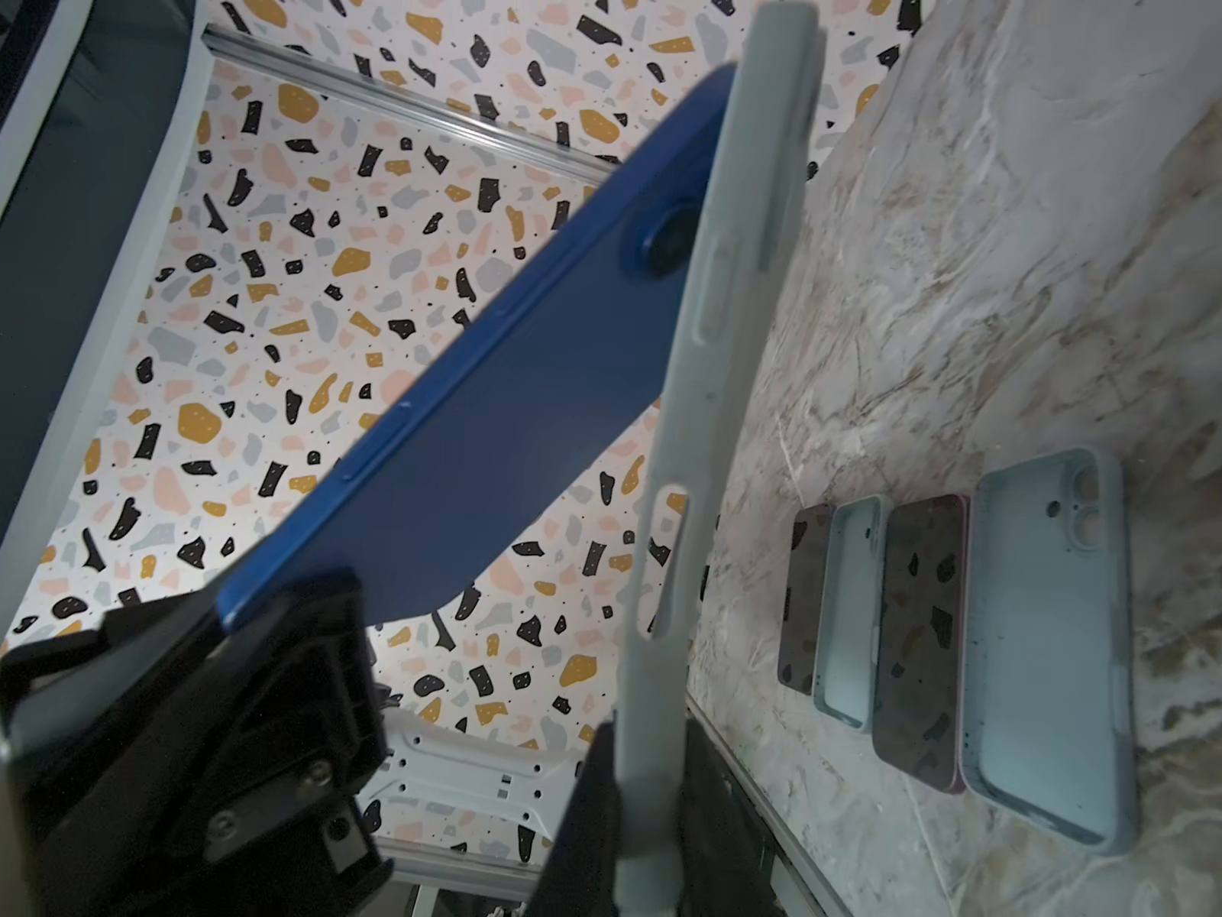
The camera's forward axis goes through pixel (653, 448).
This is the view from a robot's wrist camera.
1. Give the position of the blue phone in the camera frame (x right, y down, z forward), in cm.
-2.1, -1.6, 11.0
